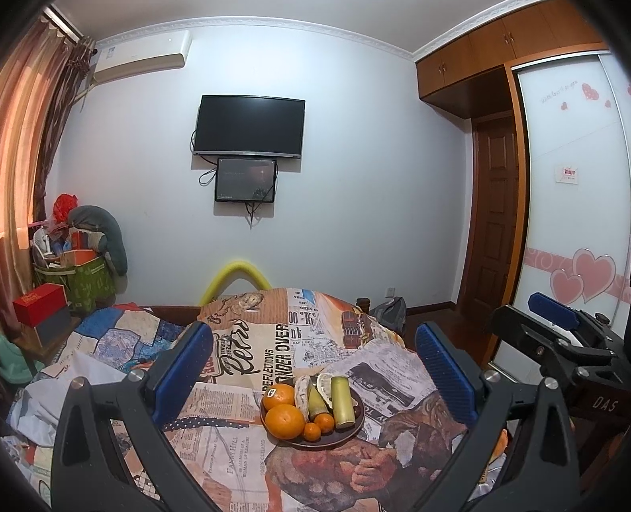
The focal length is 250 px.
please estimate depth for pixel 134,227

About 138.3 cm from the camera.

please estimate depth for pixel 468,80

About 117.0 cm from the camera.

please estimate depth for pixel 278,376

About 51.1 cm from the camera.

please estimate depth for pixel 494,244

About 179.4 cm from the camera.

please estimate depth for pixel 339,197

About 176.7 cm from the camera.

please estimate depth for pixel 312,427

About 32.9 cm from the camera.

